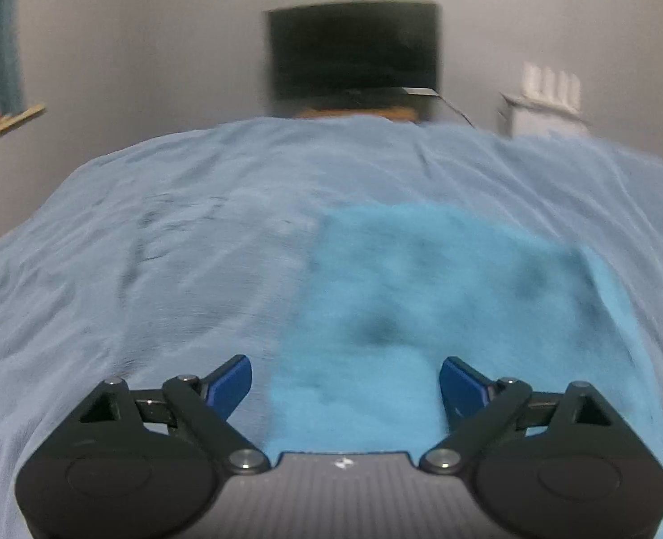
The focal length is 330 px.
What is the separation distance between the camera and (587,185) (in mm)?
360

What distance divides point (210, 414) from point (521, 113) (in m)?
1.52

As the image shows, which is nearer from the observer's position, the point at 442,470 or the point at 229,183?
the point at 442,470

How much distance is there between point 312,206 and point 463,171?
224 mm

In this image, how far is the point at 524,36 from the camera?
3.345ft

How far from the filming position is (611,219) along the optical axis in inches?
12.11

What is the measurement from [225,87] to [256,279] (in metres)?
1.72

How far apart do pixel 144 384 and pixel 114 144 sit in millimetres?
2014

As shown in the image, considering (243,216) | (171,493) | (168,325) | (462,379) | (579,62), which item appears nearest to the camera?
(171,493)

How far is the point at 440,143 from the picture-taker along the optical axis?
51.1 centimetres

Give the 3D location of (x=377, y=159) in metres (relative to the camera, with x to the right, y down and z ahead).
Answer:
(0.067, -0.161, 0.469)

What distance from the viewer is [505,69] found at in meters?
1.14

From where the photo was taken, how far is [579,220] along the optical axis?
0.32m

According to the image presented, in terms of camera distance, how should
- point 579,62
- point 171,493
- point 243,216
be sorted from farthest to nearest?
point 579,62, point 243,216, point 171,493

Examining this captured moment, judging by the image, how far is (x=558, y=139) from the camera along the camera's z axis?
1.494 feet

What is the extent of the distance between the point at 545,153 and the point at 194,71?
72.36 inches

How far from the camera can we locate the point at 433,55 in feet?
3.84

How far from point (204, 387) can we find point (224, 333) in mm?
135

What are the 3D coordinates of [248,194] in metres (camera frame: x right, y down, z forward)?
(-0.102, -0.093, 0.395)

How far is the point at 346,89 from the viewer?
1.37 metres

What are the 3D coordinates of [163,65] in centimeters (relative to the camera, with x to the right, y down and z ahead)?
(-101.9, -123.1, 154.3)

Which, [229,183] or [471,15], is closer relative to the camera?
[229,183]

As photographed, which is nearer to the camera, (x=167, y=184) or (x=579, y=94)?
(x=167, y=184)
